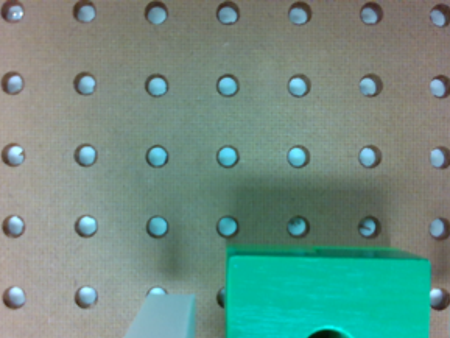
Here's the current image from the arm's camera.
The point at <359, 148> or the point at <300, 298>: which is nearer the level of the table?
point at <359, 148>
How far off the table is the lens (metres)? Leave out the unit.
0.166
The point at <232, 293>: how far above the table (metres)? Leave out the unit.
0.031
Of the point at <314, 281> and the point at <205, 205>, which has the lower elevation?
point at <205, 205>
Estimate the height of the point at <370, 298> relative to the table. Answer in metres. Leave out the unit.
0.031
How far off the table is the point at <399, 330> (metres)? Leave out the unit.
0.031
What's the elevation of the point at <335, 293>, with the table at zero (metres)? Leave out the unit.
0.031
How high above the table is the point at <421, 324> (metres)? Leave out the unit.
0.031
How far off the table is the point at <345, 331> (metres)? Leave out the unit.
0.031
